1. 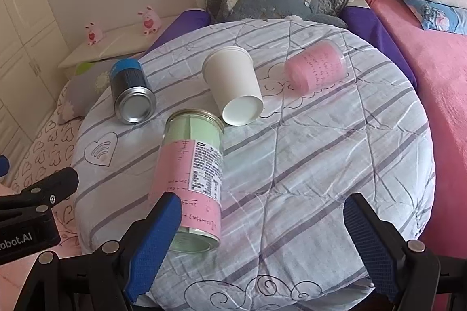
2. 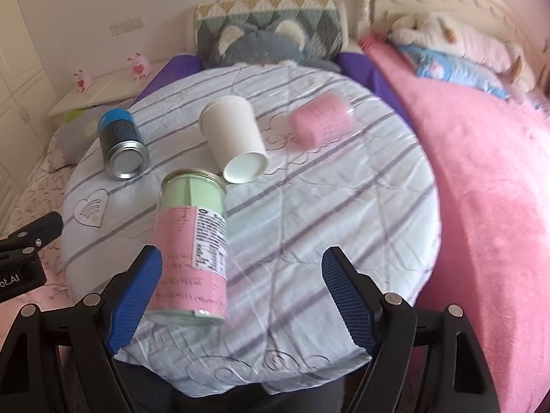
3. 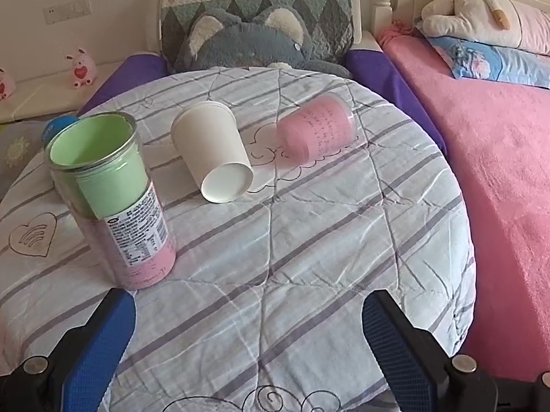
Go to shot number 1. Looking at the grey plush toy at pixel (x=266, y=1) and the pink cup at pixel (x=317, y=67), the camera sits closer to the pink cup.
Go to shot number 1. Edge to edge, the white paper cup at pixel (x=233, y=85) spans 60 mm.
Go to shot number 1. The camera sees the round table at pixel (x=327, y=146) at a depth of 275 mm.
